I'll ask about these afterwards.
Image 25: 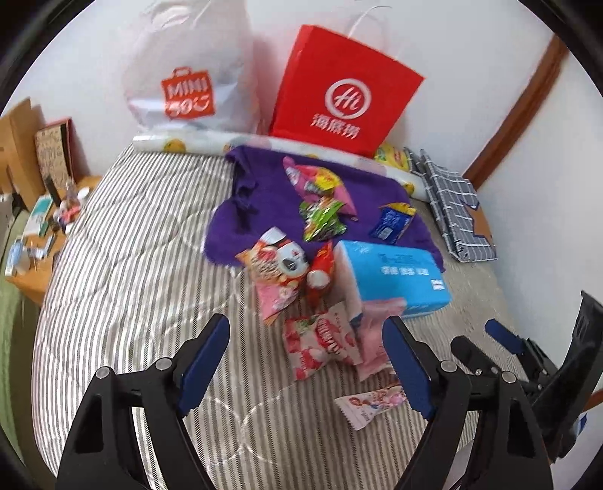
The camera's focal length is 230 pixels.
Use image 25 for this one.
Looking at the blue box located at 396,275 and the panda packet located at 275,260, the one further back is the blue box.
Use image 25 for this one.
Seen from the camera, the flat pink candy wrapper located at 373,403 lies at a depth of 178 mm.
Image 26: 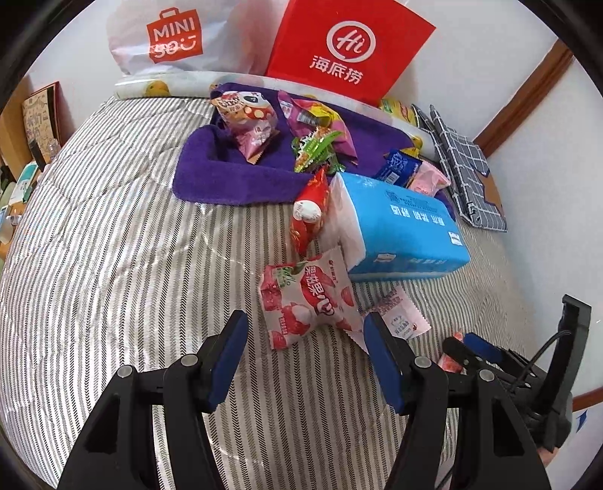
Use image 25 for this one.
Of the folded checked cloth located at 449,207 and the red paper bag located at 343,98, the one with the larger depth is the folded checked cloth.
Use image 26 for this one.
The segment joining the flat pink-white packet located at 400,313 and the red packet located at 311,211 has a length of 118 mm.
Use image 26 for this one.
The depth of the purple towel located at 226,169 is 182 mm.
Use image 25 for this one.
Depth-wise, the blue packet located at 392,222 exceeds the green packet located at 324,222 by 64 mm.
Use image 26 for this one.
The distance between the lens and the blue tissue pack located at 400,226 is 179 mm.
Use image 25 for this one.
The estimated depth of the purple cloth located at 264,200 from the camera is 339 mm.
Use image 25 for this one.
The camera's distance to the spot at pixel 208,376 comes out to 77 mm.
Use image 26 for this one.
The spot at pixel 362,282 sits 212 mm from the camera.
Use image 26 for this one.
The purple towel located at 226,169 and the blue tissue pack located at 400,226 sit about 152 mm from each other.
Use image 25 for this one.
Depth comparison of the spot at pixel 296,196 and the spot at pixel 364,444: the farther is the spot at pixel 296,196.
